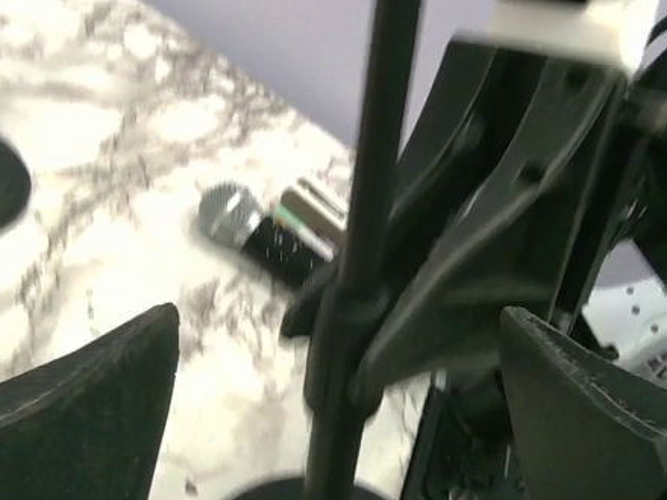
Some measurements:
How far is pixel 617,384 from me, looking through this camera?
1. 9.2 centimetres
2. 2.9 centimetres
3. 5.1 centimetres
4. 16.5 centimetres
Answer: 1
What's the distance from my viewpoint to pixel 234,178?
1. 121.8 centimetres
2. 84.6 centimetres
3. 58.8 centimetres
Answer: 3
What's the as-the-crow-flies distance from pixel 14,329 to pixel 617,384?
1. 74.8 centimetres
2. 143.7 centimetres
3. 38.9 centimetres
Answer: 3
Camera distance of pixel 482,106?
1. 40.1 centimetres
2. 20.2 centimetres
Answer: 2
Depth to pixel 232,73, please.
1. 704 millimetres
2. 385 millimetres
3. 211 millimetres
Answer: 1
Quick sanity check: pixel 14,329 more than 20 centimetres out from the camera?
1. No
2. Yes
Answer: 2
